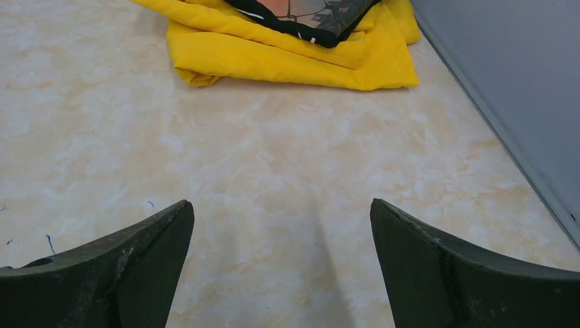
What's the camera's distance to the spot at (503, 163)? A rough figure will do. 26 centimetres
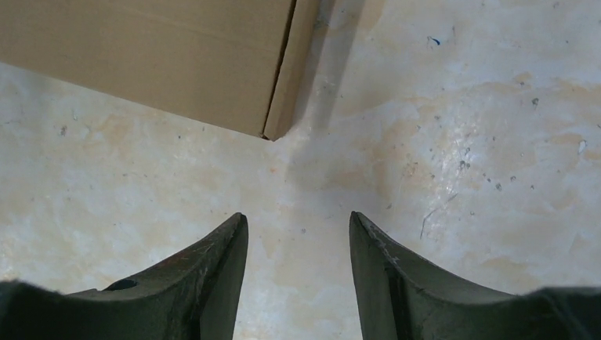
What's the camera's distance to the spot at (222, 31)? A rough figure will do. 15 centimetres
